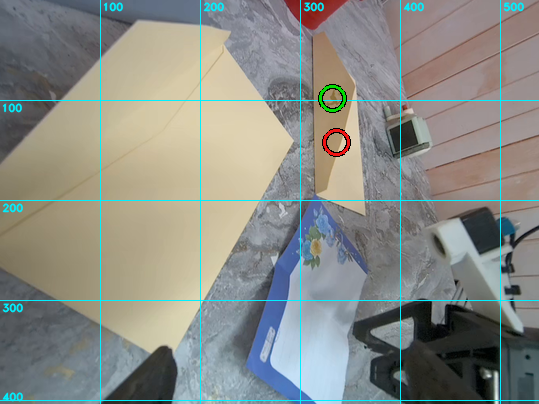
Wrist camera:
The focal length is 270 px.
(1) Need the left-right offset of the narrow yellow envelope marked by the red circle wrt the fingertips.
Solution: 5.0 centimetres to the right, more or less.
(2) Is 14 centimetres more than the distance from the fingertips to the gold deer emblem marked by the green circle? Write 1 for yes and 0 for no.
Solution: 0
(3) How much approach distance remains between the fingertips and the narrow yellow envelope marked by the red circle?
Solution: 23.3 centimetres from the fingertips.
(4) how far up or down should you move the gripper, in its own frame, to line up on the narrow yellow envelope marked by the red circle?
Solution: Looks like 1.0 centimetres up.
